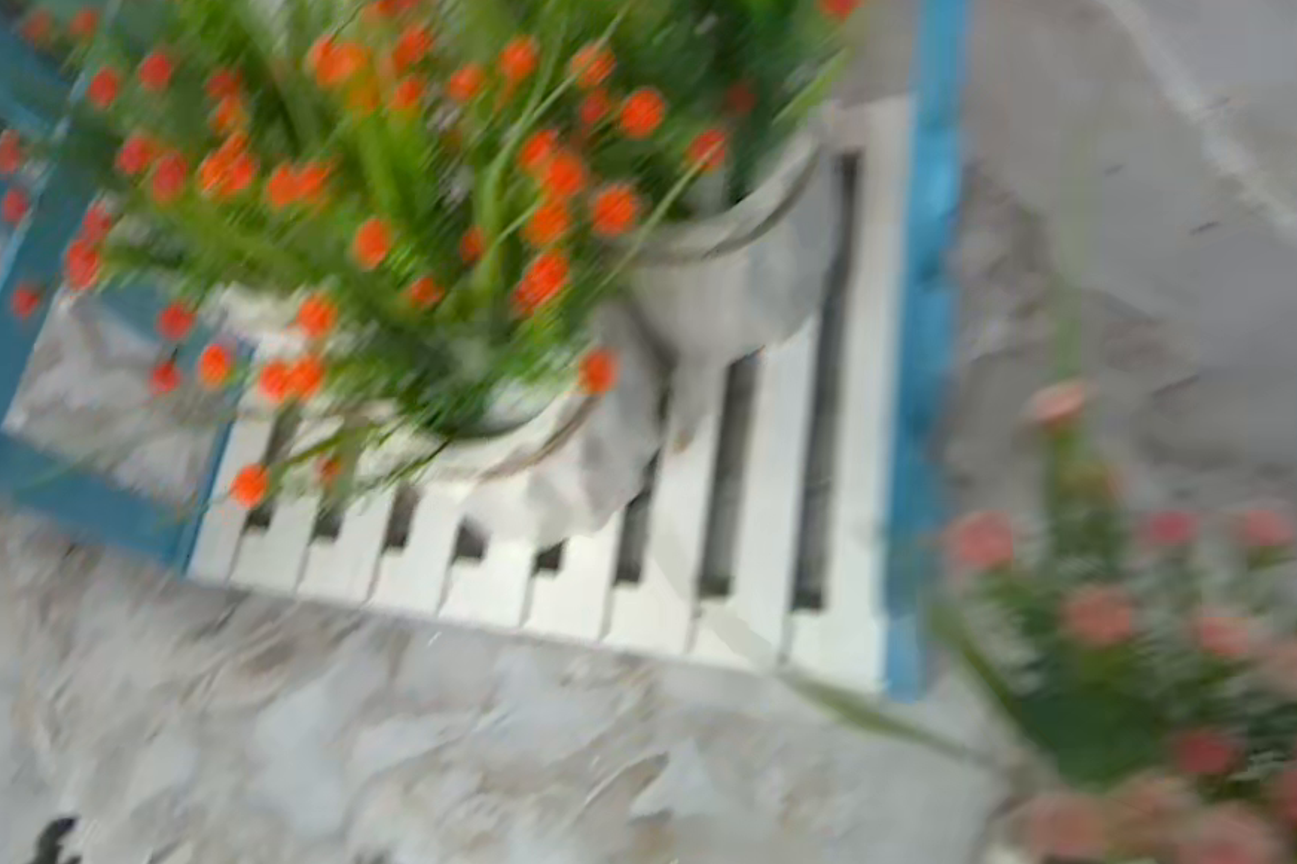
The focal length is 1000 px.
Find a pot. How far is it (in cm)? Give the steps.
Location: (735, 271)
Edge pixels: (651, 332), (842, 195)
Size in pixels = √((842 − 651)² + (332 − 195)²) = 235 px
Physical size ≈ 8.0 cm
Distance from the camera = focal length × physical size / size in pixels = 1000 × 8.0 / 235 = 34.0 cm
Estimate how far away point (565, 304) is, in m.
0.253
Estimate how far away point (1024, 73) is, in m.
0.409
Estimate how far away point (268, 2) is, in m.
0.289
